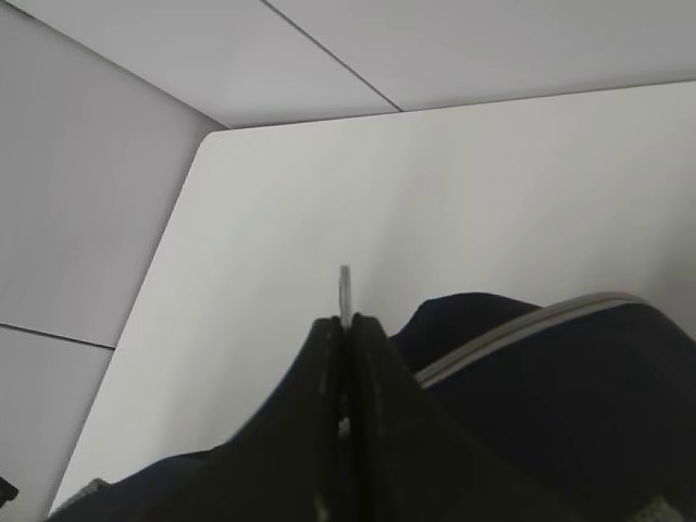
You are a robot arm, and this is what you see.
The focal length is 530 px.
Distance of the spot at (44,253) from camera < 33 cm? no
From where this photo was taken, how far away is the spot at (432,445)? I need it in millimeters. 71 mm
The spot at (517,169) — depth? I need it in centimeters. 35.6 cm
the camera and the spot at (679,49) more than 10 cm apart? yes
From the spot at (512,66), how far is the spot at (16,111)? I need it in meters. 0.597 m
